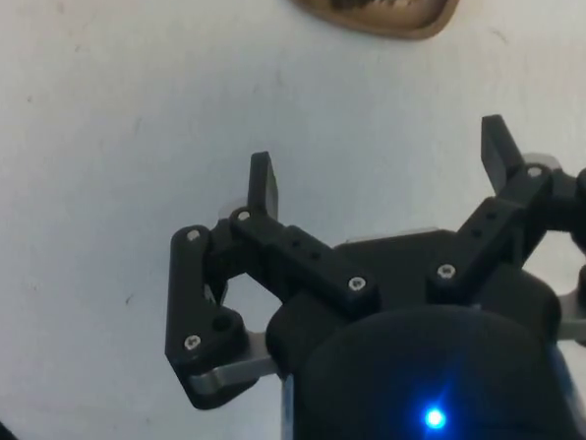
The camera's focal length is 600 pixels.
> camera to the spot at (x=385, y=12) distance pls
Use centimetres. Number only.
34.4
> closer one? the spot at (x=336, y=187) / the spot at (x=148, y=339)
spot at (x=336, y=187)
> I'd like to know which is nearer the camera: the spot at (x=166, y=409) or the spot at (x=107, y=212).
spot at (x=107, y=212)
